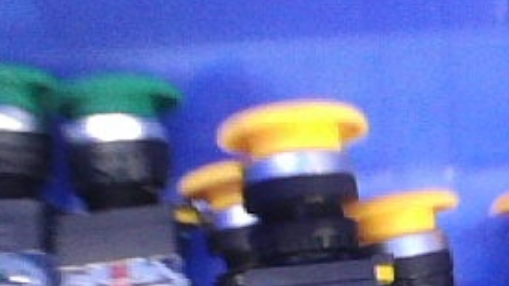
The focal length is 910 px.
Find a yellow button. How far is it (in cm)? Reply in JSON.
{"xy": [303, 125], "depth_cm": 22.2}
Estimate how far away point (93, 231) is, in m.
0.245
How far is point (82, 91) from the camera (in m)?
0.250
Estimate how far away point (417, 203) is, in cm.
24.3
